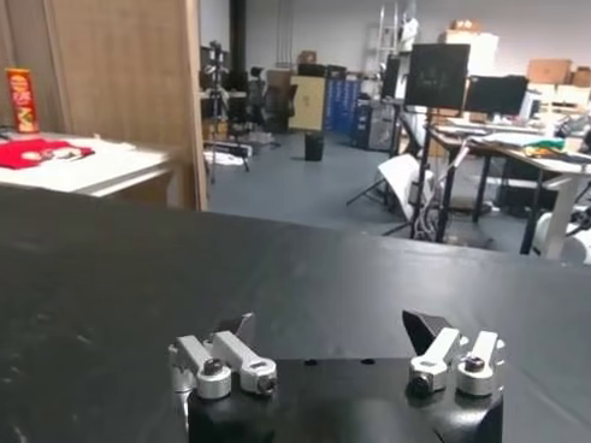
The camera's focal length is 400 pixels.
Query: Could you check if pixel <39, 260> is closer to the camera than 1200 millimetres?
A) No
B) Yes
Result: B
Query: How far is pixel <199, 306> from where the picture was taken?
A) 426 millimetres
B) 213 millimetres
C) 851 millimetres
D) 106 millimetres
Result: A
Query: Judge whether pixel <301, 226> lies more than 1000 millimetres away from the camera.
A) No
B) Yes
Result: A
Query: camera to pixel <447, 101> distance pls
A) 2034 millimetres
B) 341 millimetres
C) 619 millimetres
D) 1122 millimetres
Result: A
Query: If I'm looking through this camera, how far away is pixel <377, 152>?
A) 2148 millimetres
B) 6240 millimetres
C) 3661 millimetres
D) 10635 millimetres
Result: B
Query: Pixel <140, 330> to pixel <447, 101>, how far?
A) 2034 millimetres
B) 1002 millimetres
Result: A
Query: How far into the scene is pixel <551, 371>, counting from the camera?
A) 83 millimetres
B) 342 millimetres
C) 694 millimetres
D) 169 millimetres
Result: B
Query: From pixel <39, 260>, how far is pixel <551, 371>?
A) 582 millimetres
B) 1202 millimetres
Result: A
